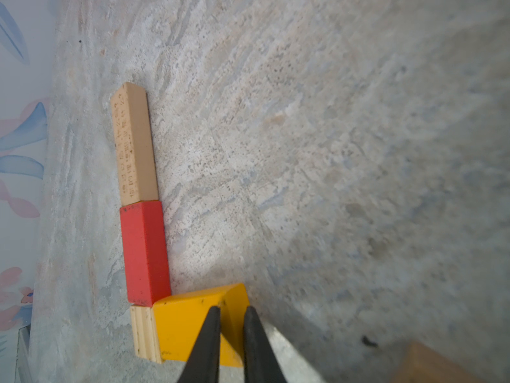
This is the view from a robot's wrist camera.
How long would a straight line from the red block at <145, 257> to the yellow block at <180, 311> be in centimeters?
3.8 cm
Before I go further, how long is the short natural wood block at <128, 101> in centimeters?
7.4 cm
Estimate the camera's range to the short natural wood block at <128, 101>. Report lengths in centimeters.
14.3 cm
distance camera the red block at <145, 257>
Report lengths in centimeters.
13.2 cm
